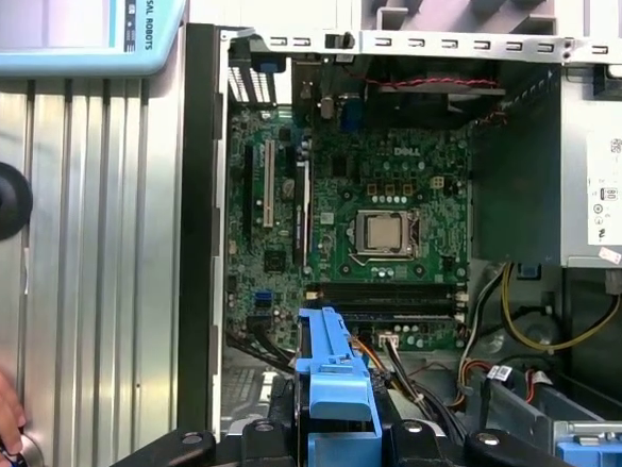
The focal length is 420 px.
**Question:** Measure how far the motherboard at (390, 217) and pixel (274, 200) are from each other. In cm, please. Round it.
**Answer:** 12 cm

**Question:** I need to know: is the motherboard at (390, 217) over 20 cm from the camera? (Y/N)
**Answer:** Y

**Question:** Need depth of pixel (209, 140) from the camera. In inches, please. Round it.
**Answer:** 11 in

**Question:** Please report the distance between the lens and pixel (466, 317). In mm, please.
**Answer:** 432 mm

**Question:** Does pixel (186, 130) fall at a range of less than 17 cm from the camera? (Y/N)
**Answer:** N

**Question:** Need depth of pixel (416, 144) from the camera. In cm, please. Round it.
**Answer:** 43 cm

